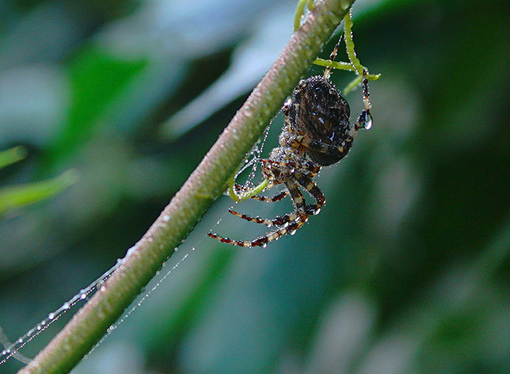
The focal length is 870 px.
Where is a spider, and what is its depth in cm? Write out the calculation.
Position in the image: (307, 146)
Edges: (254, 245), (350, 21)
Size in the image = √((350 - 254)² + (245 - 21)²) = 244 px
Actual size ≈ 2.9 cm
Distance = focal length × actual size / size in the image = 870 × 2.9 / 244 = 10.3 cm
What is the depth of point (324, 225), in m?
0.148
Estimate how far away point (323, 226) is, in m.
0.148
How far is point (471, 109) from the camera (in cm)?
14.7
